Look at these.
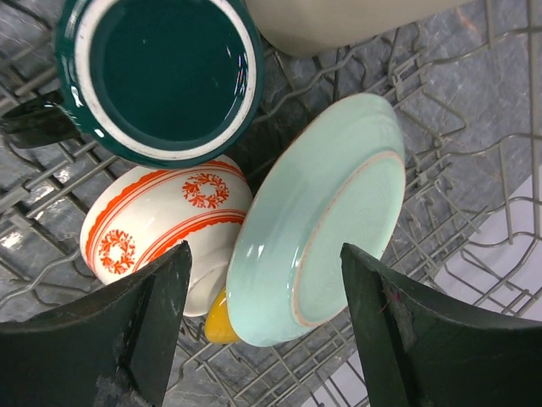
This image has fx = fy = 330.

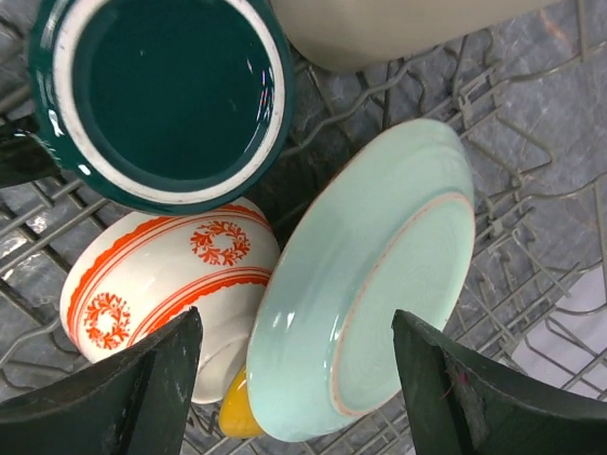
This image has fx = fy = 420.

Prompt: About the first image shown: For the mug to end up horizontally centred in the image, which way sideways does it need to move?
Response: right

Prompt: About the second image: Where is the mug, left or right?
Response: left

